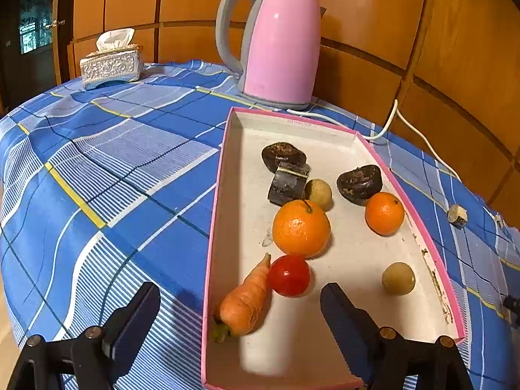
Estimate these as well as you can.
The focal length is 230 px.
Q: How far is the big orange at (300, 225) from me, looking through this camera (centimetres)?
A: 14.4 centimetres.
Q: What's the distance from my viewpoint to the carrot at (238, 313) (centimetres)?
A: 10.9 centimetres.
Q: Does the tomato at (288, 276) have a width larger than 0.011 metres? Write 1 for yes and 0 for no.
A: 1
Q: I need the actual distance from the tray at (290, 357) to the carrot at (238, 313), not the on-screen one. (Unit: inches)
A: 1.8 inches.
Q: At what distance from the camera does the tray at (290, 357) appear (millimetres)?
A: 114 millimetres.
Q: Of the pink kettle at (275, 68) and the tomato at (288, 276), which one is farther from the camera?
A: The pink kettle.
